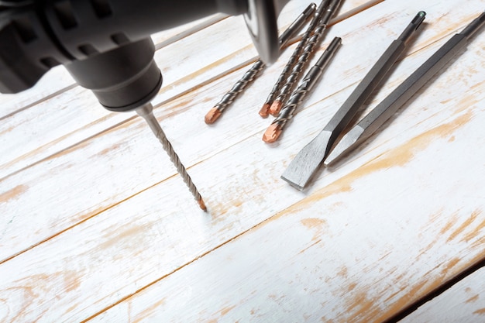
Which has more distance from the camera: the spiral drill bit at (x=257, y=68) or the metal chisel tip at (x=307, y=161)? The spiral drill bit
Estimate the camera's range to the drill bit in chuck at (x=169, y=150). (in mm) 462 mm
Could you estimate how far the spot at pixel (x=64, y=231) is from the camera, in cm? 53.8 cm
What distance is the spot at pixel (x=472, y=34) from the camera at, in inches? 23.2 in
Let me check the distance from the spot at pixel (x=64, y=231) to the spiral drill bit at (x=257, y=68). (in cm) 25.6 cm
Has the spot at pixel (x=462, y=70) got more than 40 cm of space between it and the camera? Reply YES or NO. YES
